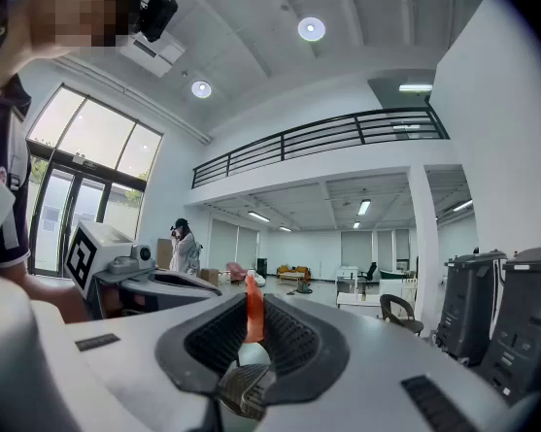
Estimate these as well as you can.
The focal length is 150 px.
The spot at pixel x=327, y=206 nearer to the lens than the spot at pixel x=361, y=203? (Y/N)
N.
Who is nearer to the camera, the spot at pixel x=373, y=184 or the spot at pixel x=353, y=220?
The spot at pixel x=373, y=184.
I'd like to know which is nearer the camera: the spot at pixel x=274, y=290 or the spot at pixel x=127, y=147.
The spot at pixel x=127, y=147.
Has the spot at pixel x=231, y=170 got more than 6 ft of space between it and the camera? (Y/N)
Y.
